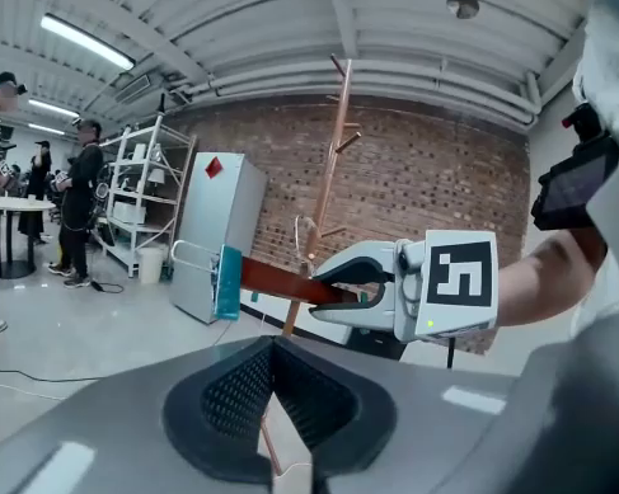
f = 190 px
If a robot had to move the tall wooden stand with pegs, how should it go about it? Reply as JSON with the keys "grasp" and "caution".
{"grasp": "hold the main upright pole firmly rather than a peg", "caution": "keep it upright and move slowly so it doesn't tip or catch its pegs on anything"}
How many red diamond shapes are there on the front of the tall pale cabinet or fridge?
There is one red diamond shape on it.
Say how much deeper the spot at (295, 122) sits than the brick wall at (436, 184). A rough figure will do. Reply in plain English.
Along the optical axis, the spot at (295, 122) is offset behind the brick wall at (436, 184) by 1 ft.
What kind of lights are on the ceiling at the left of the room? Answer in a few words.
Long, bright white tube-style lights.
